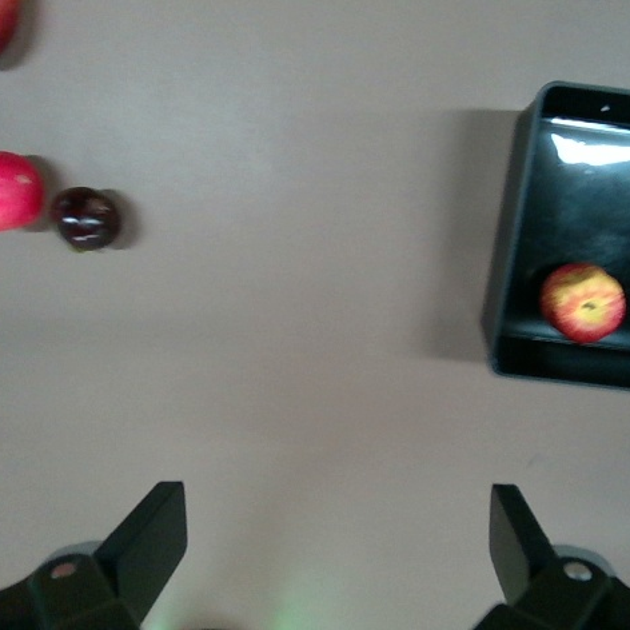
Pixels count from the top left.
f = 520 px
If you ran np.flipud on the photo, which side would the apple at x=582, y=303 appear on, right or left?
right

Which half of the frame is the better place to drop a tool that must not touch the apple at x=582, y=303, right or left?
left

